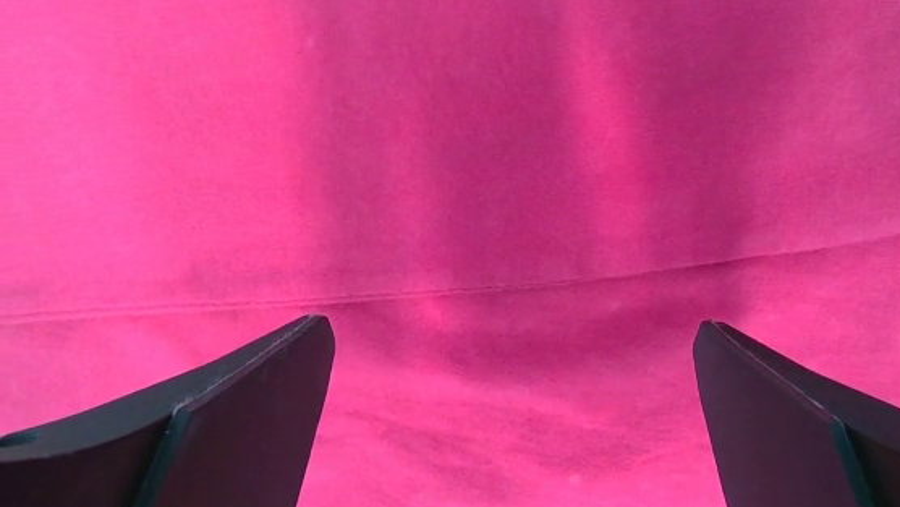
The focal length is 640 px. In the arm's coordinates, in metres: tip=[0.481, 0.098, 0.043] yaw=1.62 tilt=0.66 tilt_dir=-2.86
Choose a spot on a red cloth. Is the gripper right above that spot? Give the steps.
Red cloth: at (627, 106)
Going straight down, the gripper lands at: (523, 307)
Error right in the picture ≈ 0.025 m
Error up in the picture ≈ 0.053 m
Picture right, in the arm's axes = (cos(yaw), sin(yaw)) = (cos(1.62), sin(1.62)) = (-0.049, 0.999)
Picture up, in the arm's axes = (-sin(yaw), cos(yaw)) = (-0.999, -0.049)
Move = error right * picture right + error up * picture up = 0.025 * (-0.049, 0.999) + 0.053 * (-0.999, -0.049) = (-0.054, 0.022) m
New position = tip + move = (0.481, 0.098) + (-0.054, 0.022) = (0.427, 0.120) m
Distance to move = sqrt((-0.054)^2 + 0.022^2) = 0.058 m
Lined up (within 0.02 m)? 0.058 >= 0.02, so no
